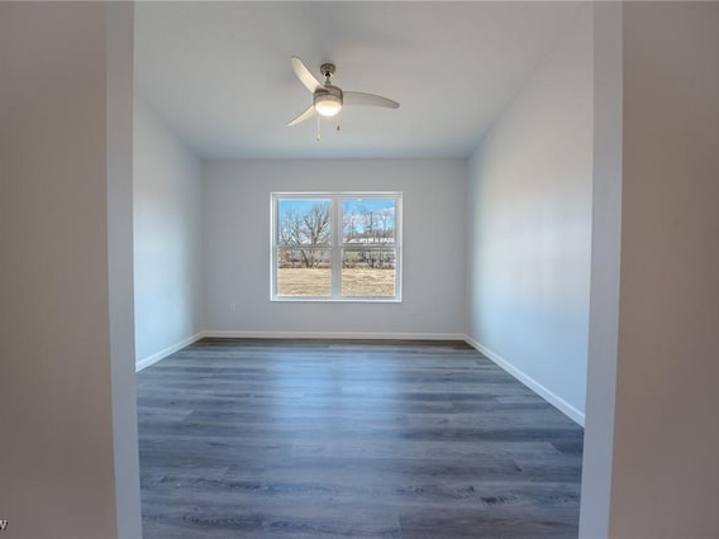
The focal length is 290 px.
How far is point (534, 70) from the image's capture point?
241 centimetres

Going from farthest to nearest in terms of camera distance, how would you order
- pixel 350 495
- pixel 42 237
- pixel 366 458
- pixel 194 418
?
pixel 194 418 → pixel 366 458 → pixel 350 495 → pixel 42 237

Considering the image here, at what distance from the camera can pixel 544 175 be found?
2.35 m

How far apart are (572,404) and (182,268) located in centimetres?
410

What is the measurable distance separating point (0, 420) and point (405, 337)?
13.0 feet

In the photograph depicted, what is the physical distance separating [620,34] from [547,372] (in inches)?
87.3

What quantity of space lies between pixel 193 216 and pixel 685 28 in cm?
437

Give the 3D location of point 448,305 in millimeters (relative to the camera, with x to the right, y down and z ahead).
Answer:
(1264, 523, 4340)

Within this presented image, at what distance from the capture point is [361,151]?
397 centimetres

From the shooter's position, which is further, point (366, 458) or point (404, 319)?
point (404, 319)

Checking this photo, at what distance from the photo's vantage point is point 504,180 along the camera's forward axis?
3079 millimetres

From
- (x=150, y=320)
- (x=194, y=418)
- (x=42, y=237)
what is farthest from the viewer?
(x=150, y=320)

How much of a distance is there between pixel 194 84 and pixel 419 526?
132 inches

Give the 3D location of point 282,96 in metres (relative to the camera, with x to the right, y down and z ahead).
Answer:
(-0.71, -1.57, 2.65)

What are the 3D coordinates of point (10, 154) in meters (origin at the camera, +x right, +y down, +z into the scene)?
(-0.92, -0.30, 0.72)

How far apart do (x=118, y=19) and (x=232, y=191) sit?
3.70 m

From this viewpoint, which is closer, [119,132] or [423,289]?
[119,132]

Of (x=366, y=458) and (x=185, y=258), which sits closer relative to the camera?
(x=366, y=458)

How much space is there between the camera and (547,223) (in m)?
2.31

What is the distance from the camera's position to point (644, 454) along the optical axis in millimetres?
827

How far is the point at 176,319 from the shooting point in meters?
3.51

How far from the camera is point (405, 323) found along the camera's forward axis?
14.2 ft

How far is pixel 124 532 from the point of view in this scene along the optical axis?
782 mm
